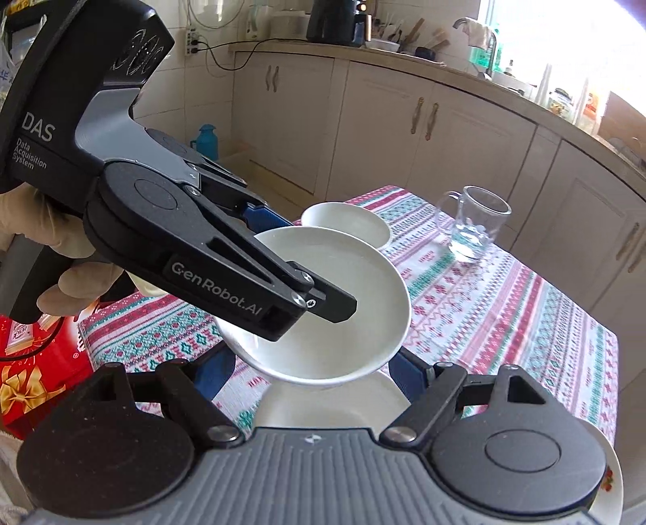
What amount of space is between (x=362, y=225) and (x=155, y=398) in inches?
13.46

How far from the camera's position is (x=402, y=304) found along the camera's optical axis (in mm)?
150

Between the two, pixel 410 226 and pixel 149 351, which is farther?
pixel 410 226

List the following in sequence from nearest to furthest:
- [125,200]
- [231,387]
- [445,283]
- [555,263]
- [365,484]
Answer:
[365,484], [125,200], [231,387], [445,283], [555,263]

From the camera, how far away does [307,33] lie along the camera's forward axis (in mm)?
1008

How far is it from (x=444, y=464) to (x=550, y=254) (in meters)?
1.03

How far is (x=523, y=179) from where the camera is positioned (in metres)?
0.73

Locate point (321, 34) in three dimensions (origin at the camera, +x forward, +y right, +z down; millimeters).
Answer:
(974, 36, -1038)

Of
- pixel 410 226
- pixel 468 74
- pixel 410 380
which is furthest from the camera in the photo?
pixel 468 74

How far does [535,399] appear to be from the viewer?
2.45 inches

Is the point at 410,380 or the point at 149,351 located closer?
the point at 410,380

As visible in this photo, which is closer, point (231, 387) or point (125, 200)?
point (125, 200)

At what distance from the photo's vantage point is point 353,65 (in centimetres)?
95.3

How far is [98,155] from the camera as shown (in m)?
0.07

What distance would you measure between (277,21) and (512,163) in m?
1.34

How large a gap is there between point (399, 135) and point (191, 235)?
3.609 ft

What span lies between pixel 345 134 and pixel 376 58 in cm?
36.5

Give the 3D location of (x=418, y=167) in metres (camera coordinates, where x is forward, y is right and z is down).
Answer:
(0.994, 0.382, -0.400)

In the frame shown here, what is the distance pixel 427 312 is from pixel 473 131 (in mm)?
779

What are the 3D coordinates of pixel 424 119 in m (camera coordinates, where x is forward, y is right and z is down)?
(0.884, 0.386, -0.548)

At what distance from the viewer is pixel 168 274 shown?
0.244 ft

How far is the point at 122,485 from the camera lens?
0.04 meters

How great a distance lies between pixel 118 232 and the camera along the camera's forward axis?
0.07m
